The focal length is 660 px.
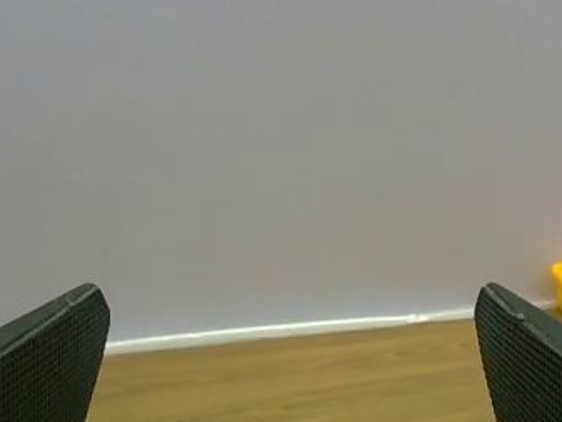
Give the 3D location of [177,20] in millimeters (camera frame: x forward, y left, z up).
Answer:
(726, 113, 209)

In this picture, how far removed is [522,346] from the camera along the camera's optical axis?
114 millimetres

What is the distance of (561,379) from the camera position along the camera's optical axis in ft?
0.315

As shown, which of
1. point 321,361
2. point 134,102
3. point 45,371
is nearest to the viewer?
point 45,371

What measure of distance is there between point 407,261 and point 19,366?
819 millimetres

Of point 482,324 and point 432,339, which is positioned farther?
point 432,339

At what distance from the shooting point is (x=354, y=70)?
78.1cm

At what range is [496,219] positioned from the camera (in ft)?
2.941

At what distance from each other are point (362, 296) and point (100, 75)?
446 millimetres

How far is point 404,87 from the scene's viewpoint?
80.1 centimetres

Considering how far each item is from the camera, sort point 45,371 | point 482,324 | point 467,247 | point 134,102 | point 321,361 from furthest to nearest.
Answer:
point 467,247, point 321,361, point 134,102, point 482,324, point 45,371

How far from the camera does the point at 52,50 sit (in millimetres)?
717

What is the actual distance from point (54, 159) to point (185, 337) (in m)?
0.284

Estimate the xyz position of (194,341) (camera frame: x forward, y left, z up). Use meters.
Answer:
(0.863, 0.113, -0.171)

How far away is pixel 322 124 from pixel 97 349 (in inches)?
26.68

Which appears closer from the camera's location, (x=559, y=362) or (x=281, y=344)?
(x=559, y=362)

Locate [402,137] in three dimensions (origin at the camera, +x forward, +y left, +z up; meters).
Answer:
(0.826, -0.155, 0.093)

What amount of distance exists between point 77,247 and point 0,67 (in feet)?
0.744

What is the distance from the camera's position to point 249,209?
82.8cm

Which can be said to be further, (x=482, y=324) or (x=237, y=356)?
(x=237, y=356)

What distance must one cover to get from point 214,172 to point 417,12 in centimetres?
30.9

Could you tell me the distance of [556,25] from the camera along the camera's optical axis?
802 millimetres

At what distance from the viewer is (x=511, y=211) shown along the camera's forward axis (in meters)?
0.895
